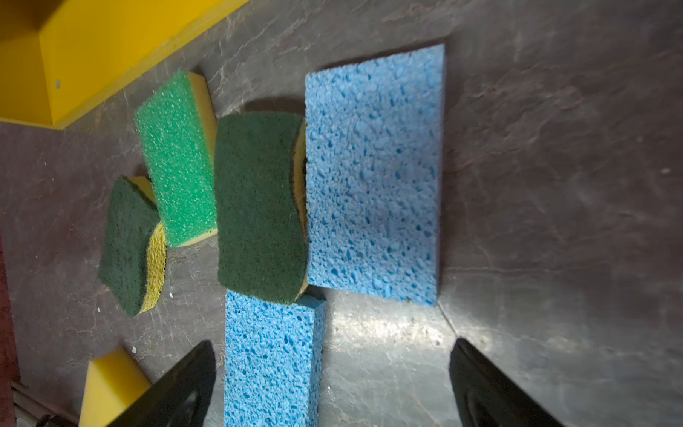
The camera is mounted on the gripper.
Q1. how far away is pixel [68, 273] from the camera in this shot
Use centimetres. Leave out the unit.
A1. 32.8

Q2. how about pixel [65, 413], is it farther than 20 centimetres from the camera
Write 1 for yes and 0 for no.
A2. 1

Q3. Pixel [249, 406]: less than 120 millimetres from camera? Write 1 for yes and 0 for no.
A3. 0

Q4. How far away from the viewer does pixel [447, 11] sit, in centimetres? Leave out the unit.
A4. 13.1

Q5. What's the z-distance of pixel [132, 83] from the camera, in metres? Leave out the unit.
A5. 0.240

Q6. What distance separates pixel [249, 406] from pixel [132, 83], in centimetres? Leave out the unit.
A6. 29.5

